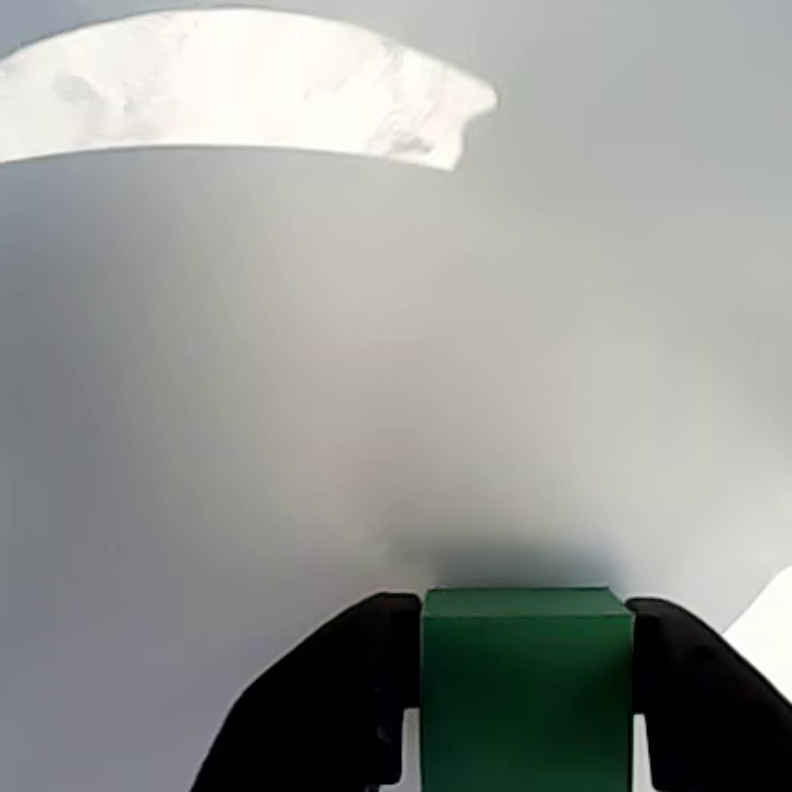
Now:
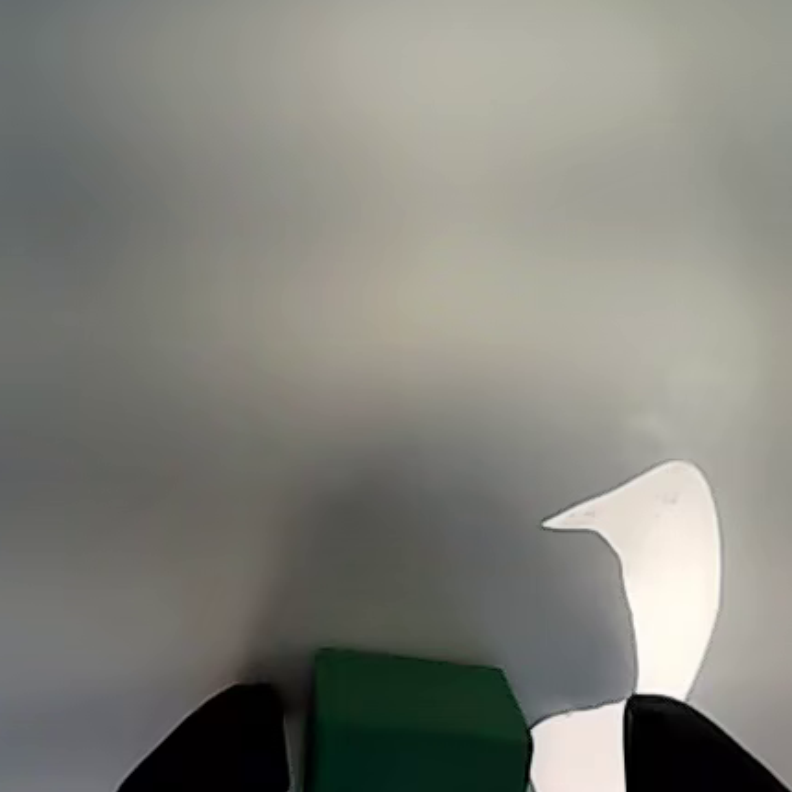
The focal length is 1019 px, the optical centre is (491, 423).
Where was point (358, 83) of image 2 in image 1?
[526, 504]
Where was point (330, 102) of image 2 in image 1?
[509, 529]
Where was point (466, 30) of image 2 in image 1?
[602, 418]
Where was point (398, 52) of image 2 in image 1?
[551, 462]
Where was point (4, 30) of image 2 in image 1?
[179, 546]
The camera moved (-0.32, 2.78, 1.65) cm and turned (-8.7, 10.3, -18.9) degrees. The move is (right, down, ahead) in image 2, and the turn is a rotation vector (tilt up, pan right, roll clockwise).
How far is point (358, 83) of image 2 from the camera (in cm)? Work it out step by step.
Match in image 1: (526, 504)
Lens distortion: too large to triangulate
Depth by eye ≈ 11.2 cm
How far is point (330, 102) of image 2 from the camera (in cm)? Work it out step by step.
Match in image 1: (509, 529)
Lens distortion: too large to triangulate
Depth by eye ≈ 11.1 cm
